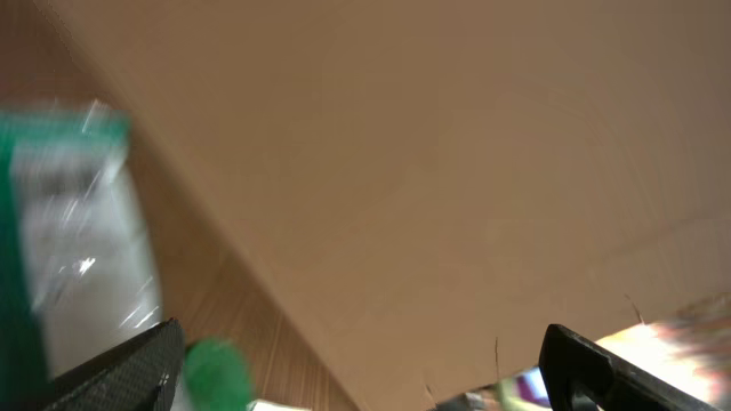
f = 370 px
What's the lateral misalignment of the package seen at (70, 212) relative to the jaws? I need it in inches. Answer: 8.8 inches to the left.
how far forward along the tool axis is the package seen at (70, 212) relative to the finger tips
I need it in inches. Answer: Roughly 7.0 inches.
